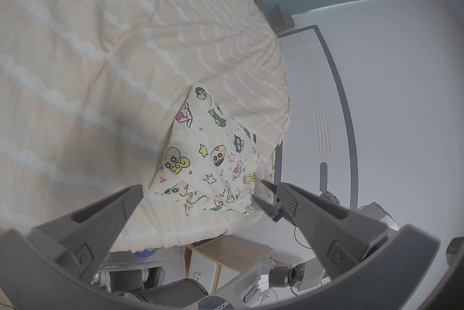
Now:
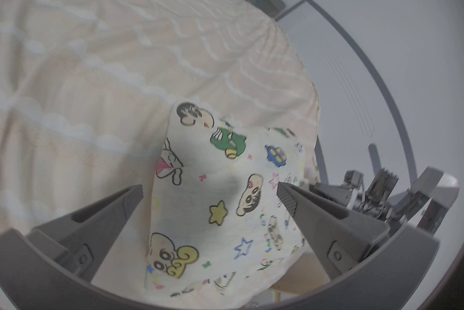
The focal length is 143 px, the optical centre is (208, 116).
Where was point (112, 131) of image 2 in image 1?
[157, 90]
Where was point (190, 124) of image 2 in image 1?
[201, 99]
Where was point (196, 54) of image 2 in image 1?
[209, 55]
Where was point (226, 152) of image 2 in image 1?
[215, 120]
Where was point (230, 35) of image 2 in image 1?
[236, 43]
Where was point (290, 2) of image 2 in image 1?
[299, 24]
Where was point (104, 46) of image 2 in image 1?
[158, 35]
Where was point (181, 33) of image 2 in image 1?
[203, 36]
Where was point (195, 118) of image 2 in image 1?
[204, 97]
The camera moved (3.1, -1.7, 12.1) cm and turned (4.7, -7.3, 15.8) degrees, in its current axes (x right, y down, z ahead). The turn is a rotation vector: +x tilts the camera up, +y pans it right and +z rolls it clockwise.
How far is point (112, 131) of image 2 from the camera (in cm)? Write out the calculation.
Same point in image 1: (157, 90)
Lens distortion: too large to triangulate
Depth ≈ 12.4 cm
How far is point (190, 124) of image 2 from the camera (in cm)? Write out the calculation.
Same point in image 1: (201, 99)
Lens distortion: small
Corrected for the turn = (201, 99) rotated by (-4.7, 7.3, -15.8) degrees = (216, 111)
Parallax in x = 216 - 190 = 26 px
Pixels from centre = 216 - 208 = 8 px
Depth = (focal length · move right - pixels from centre · move ahead) / parallax = (143 · 3.1 - 8 · 12.1) / 26 = (443.3 - 96.8) / 26 = 346.5 / 26 = 13.3 cm
